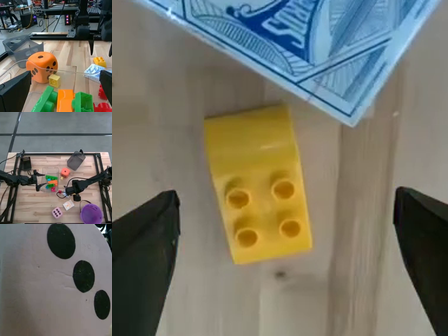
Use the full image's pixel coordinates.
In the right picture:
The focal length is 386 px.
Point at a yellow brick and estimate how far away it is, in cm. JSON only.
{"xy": [260, 197], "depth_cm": 14.9}
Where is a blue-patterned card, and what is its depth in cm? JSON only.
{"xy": [290, 8], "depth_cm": 12.6}
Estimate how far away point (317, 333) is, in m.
0.21
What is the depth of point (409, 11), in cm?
12.6
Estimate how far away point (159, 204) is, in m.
0.10
